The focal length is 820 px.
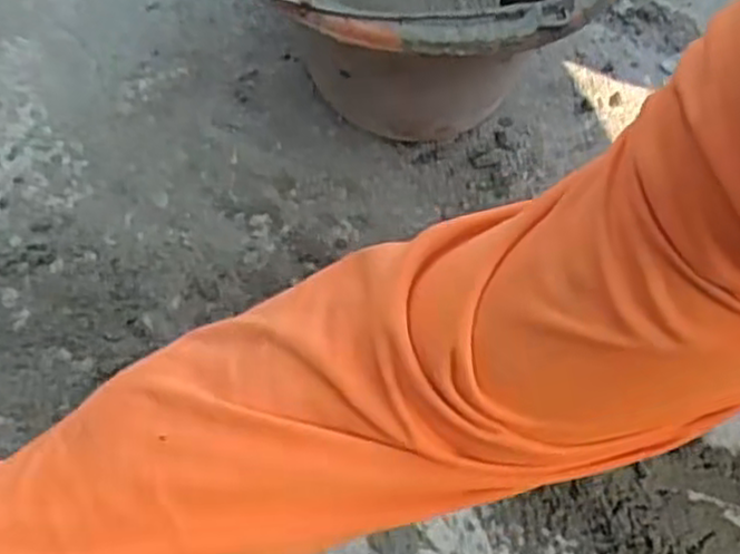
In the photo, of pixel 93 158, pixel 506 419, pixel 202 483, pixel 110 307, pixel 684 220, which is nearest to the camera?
pixel 684 220

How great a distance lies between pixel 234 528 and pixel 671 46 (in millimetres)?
530

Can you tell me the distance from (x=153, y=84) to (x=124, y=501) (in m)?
0.407

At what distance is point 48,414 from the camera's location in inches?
20.67

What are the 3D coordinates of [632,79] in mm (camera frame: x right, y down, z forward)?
(208, -157, 628)

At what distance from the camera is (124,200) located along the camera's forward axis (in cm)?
58.7

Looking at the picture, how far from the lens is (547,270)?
0.763 feet

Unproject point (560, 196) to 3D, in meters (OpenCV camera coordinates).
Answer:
(0.059, -0.025, 0.249)

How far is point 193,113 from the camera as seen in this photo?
61.5cm

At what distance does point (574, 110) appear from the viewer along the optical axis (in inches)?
24.25

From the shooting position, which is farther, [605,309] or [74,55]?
[74,55]

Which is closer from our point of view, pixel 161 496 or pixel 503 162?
pixel 161 496

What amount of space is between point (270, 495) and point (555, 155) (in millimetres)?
387

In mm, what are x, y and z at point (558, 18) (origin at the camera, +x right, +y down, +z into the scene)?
(103, -141, 432)

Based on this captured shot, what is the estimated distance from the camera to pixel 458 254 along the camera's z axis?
26.6cm

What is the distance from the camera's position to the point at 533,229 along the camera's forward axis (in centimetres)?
25.0

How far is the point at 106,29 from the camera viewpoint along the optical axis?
0.655m

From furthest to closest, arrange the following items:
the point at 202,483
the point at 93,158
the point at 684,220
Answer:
the point at 93,158 > the point at 202,483 > the point at 684,220

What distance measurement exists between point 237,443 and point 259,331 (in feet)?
0.123

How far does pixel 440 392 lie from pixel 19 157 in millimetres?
462

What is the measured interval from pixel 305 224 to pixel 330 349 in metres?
0.307

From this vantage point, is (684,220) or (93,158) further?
(93,158)

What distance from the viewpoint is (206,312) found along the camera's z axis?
54.8cm
